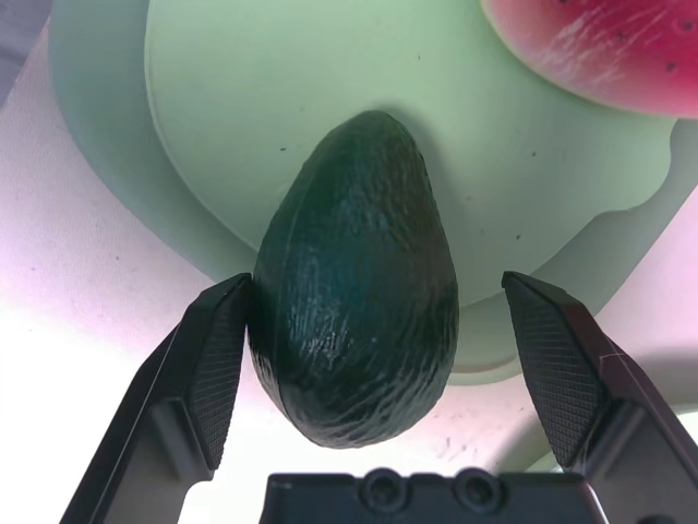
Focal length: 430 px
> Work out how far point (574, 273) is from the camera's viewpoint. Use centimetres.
roughly 15.5 centimetres
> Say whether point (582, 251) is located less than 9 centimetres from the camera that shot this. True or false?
false
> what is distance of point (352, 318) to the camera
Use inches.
roughly 3.9 inches
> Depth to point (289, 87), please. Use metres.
roughly 0.146 metres
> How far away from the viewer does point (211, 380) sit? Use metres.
roughly 0.092 metres
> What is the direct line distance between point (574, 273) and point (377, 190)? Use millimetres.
roughly 94 millimetres
